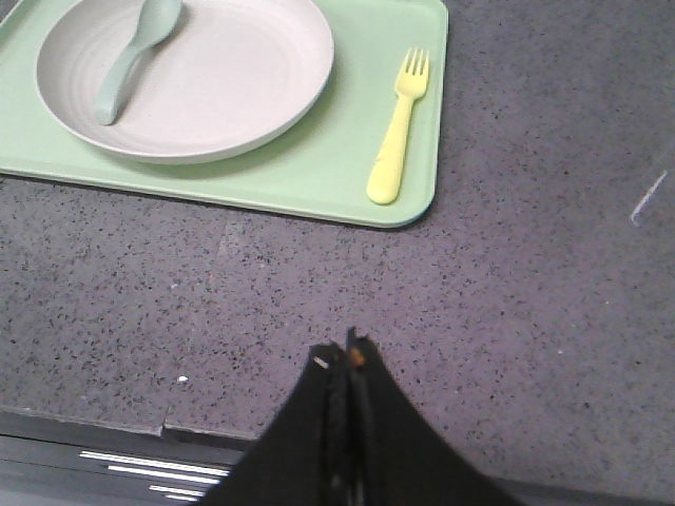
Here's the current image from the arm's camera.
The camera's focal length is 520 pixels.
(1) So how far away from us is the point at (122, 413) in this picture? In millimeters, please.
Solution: Approximately 283 millimeters.
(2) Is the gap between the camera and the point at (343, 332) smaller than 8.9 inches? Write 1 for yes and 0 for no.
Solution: 0
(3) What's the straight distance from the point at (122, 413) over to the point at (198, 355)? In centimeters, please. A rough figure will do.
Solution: It's about 5 centimeters.
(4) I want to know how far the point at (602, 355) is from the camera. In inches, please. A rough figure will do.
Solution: Its depth is about 12 inches.
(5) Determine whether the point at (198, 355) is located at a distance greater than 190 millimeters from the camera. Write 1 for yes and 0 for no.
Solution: 1
